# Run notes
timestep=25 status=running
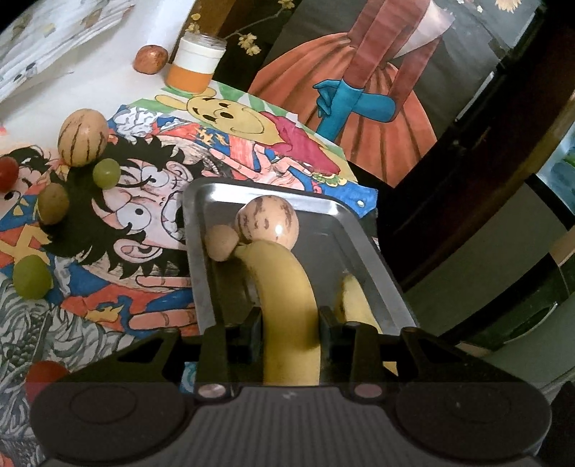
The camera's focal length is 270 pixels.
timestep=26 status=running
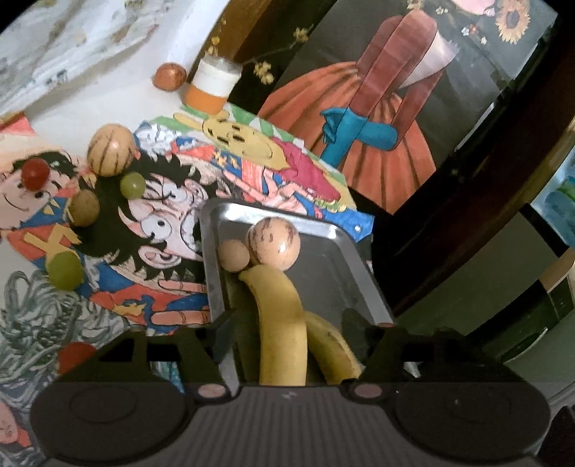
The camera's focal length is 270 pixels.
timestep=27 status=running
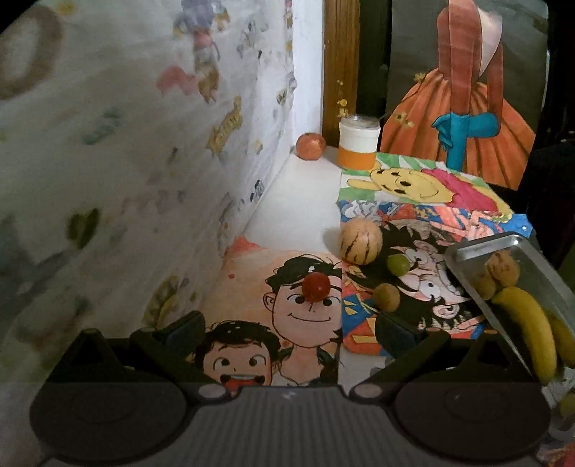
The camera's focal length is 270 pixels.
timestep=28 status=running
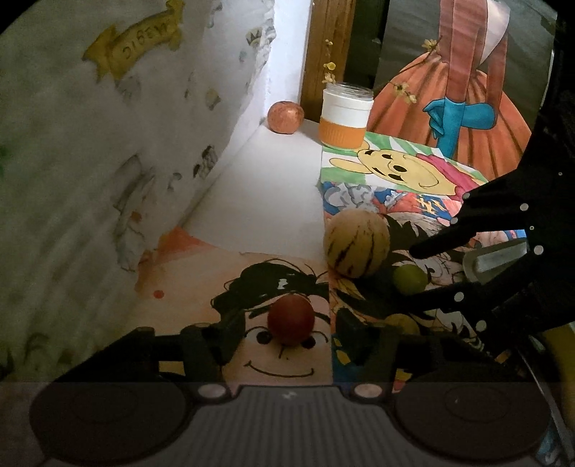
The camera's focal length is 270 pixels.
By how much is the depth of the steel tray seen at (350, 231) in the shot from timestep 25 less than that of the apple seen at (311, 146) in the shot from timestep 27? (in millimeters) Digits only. 223
